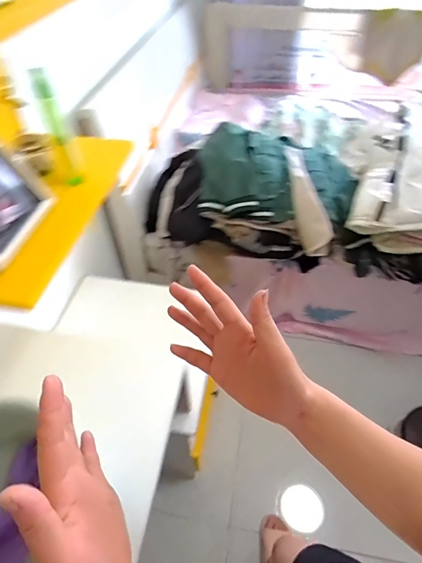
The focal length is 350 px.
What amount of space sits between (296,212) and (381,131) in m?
0.445

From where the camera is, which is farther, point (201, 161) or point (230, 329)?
point (201, 161)

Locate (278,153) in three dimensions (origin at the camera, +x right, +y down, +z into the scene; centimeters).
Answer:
(25.4, -47.8, 130.6)

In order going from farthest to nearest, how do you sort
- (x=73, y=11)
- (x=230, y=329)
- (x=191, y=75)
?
(x=191, y=75), (x=73, y=11), (x=230, y=329)

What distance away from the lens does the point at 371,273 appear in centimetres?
131.0

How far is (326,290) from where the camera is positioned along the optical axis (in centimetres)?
145.0

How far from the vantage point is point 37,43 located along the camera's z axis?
140.9 centimetres

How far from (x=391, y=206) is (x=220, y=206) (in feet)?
1.750

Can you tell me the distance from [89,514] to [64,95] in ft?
5.702

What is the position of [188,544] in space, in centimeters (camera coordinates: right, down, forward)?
(-7.5, 87.9, 116.5)

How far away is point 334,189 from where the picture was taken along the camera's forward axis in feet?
3.967

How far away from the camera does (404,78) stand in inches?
76.06

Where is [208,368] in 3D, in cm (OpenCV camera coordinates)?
(-0.2, 8.8, 35.0)

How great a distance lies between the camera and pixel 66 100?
156.8cm

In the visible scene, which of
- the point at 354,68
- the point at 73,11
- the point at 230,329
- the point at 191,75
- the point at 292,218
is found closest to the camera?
the point at 230,329

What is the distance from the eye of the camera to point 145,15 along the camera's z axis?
1509 mm

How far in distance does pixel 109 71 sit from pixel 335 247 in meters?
1.263

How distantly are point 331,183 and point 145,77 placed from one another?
1.036m

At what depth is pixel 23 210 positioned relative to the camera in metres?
0.609

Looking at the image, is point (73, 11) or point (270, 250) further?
point (73, 11)

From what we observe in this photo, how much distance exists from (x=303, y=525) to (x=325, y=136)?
5.319 ft

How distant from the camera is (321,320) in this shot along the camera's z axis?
158.5 cm

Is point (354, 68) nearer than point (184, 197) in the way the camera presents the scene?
No
